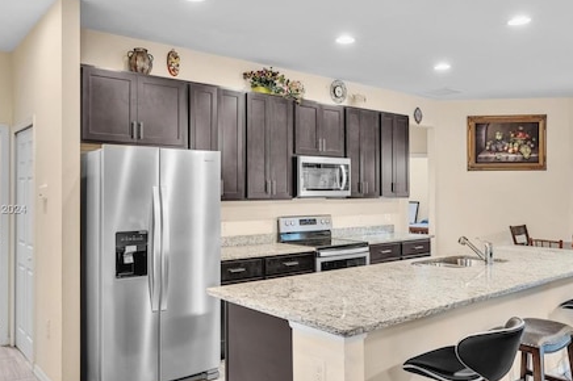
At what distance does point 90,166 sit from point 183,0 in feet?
4.33

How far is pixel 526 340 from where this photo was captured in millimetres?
2713

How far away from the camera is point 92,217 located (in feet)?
11.1

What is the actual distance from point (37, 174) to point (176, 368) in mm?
1826

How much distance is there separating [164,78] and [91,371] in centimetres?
235

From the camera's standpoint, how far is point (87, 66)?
12.1 ft

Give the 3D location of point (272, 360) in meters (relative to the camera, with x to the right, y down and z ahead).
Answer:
(-0.07, 0.82, 2.35)

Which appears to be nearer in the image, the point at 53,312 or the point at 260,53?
the point at 53,312

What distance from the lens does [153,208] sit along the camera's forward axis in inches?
136

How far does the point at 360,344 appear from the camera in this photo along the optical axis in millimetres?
1966

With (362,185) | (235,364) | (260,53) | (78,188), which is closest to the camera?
(235,364)

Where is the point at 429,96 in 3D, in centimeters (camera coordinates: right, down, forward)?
(191, -126, 673)

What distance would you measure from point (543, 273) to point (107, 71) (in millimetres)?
3341

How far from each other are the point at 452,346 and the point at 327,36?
106 inches

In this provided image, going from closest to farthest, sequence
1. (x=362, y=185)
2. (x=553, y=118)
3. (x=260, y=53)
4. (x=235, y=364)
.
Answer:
(x=235, y=364) → (x=260, y=53) → (x=362, y=185) → (x=553, y=118)

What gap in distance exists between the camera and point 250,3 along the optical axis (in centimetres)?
349

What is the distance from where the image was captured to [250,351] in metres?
2.50

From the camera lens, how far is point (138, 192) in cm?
342

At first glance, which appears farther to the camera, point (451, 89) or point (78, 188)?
point (451, 89)

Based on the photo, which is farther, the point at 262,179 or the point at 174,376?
the point at 262,179

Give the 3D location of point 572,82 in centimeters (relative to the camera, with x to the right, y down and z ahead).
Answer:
(337, -127, 595)

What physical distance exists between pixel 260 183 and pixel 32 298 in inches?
87.1

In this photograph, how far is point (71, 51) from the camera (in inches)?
135
